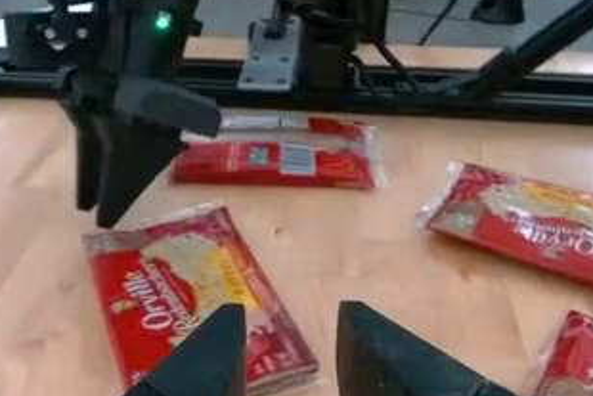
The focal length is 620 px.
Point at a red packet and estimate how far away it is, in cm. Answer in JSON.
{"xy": [175, 266], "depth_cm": 40.1}
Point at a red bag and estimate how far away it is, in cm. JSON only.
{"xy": [272, 150], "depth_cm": 50.9}
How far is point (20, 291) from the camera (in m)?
0.405
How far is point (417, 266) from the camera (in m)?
0.416
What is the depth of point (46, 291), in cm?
40.4
